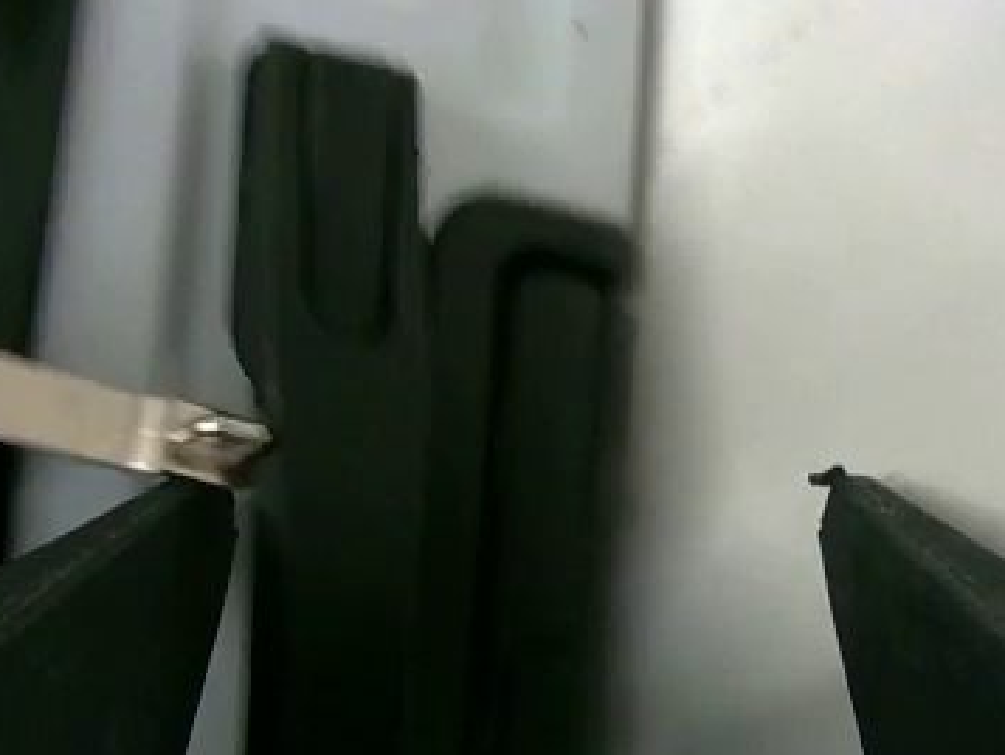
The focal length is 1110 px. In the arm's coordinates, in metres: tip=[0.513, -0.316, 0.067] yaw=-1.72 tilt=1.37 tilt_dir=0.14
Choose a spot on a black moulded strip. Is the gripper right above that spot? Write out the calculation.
Black moulded strip: at (510, 612)
Going straight down, the gripper lands at: (763, 530)
Gap right in the picture: about -0.023 m
Gap up in the picture: about -0.013 m
Picture right, in the arm's axes = (cos(yaw), sin(yaw)) = (cos(-1.72), sin(-1.72)) = (-0.149, -0.989)
Picture up, in the arm's axes = (-sin(yaw), cos(yaw)) = (0.989, -0.149)
Move = gap right * picture right + gap up * picture up = -0.023 * (-0.149, -0.989) + (-0.013) * (0.989, -0.149) = (-0.009, 0.025) m
Target = tip + move = (0.513, -0.316) + (-0.009, 0.025) = (0.504, -0.291) m
Length of the move = sqrt((-0.009)^2 + 0.025^2) = 0.027 m
Lined up (within 0.02 m)? 0.027 >= 0.02, so no
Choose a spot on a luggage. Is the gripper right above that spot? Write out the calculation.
Luggage: at (173, 105)
Going straight down, the gripper lands at: (763, 530)
Gap right in the picture: about -0.009 m
Gap up in the picture: about 0.047 m
Picture right, in the arm's axes = (cos(yaw), sin(yaw)) = (cos(-1.72), sin(-1.72)) = (-0.149, -0.989)
Picture up, in the arm's axes = (-sin(yaw), cos(yaw)) = (0.989, -0.149)
Move = gap right * picture right + gap up * picture up = -0.009 * (-0.149, -0.989) + 0.047 * (0.989, -0.149) = (0.048, 0.002) m
Target = tip + move = (0.513, -0.316) + (0.048, 0.002) = (0.561, -0.314) m
Length of the move = sqrt(0.048^2 + 0.002^2) = 0.048 m
Lined up (within 0.02 m)? 0.048 >= 0.02, so no
